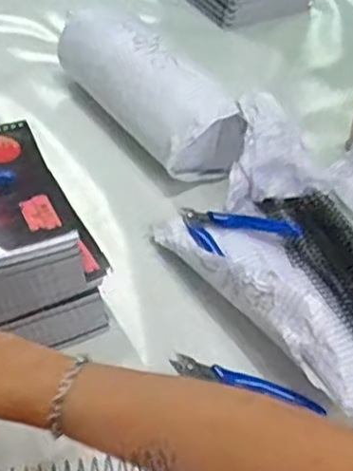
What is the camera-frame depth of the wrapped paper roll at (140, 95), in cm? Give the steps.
Edges: (69, 15), (228, 170)
Actual span parallel to the image plane ≈ 24.9 cm
Span in pixels = √((228 - 69)² + (170 - 15)²) = 222 px
Focal length ≈ 660 px
Depth = focal length · actual span / span in pixels = 660 · 24.9 / 222 = 74.0 cm
